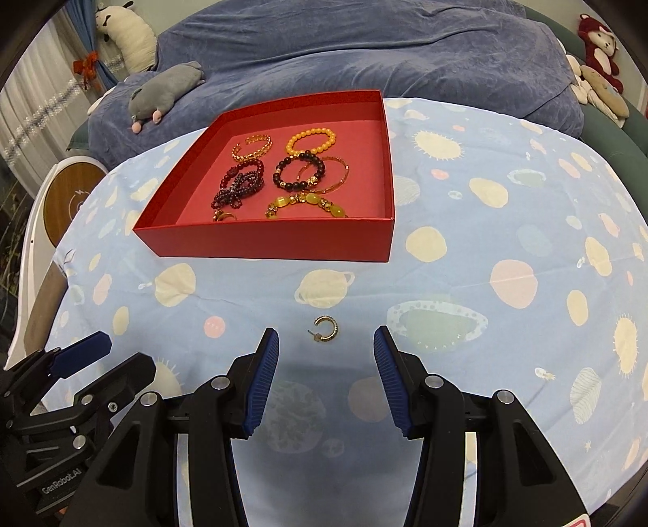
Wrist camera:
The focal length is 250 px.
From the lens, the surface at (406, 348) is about 152 millimeters away.
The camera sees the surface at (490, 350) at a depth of 139 millimeters.
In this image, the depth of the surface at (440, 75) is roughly 555 millimeters.
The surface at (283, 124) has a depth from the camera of 318 millimeters.
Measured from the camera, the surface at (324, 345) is 162 millimeters away.
